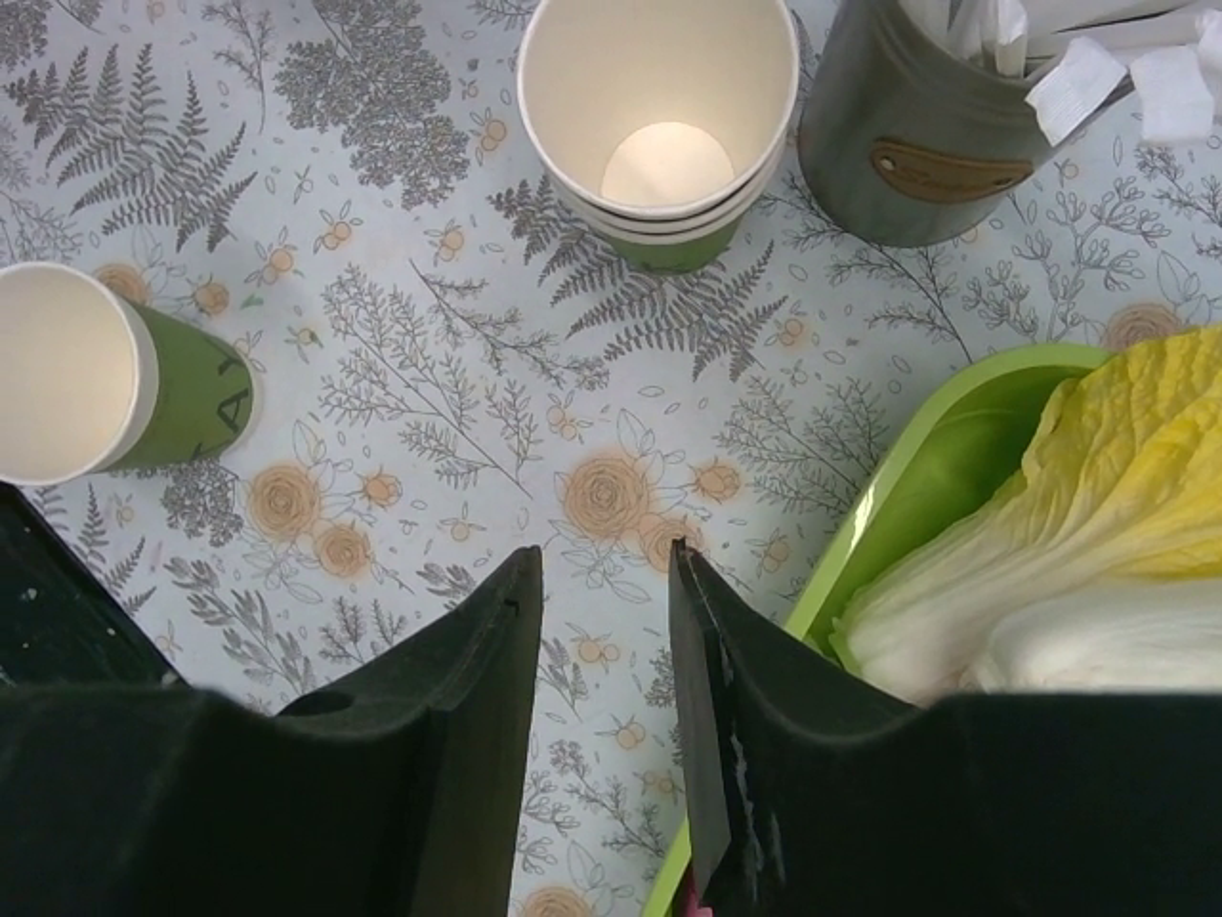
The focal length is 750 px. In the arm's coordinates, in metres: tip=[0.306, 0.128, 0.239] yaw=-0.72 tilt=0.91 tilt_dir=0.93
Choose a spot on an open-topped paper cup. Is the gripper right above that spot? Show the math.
Open-topped paper cup: pixel (655, 104)
Going straight down, the gripper lands at: (657, 519)
Gap right in the picture ≈ 0.003 m
Gap up in the picture ≈ 0.176 m
Picture right, in the arm's axes = (cos(yaw), sin(yaw)) = (cos(-0.72), sin(-0.72)) = (0.752, -0.659)
Picture up, in the arm's axes = (-sin(yaw), cos(yaw)) = (0.659, 0.752)
Move = gap right · picture right + gap up · picture up = 0.003 · (0.752, -0.659) + 0.176 · (0.659, 0.752) = (0.118, 0.130) m
Goal = tip + move = (0.306, 0.128) + (0.118, 0.130) = (0.424, 0.258) m
Length of the move = √(0.118² + 0.130²) = 0.176 m
Lined up (within 0.02 m)? 0.176 ≥ 0.02, so no
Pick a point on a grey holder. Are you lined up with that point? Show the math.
Grey holder: pixel (913, 138)
Going straight down, the gripper lands at: (657, 519)
Gap right in the picture ≈ 0.095 m
Gap up in the picture ≈ 0.137 m
Picture right, in the arm's axes = (cos(yaw), sin(yaw)) = (cos(-0.72), sin(-0.72)) = (0.752, -0.659)
Picture up, in the arm's axes = (-sin(yaw), cos(yaw)) = (0.659, 0.752)
Move = gap right · picture right + gap up · picture up = 0.095 · (0.752, -0.659) + 0.137 · (0.659, 0.752) = (0.162, 0.040) m
Goal = tip + move = (0.306, 0.128) + (0.162, 0.040) = (0.468, 0.168) m
Length of the move = √(0.162² + 0.040²) = 0.167 m
Lined up (within 0.02 m)? 0.167 ≥ 0.02, so no
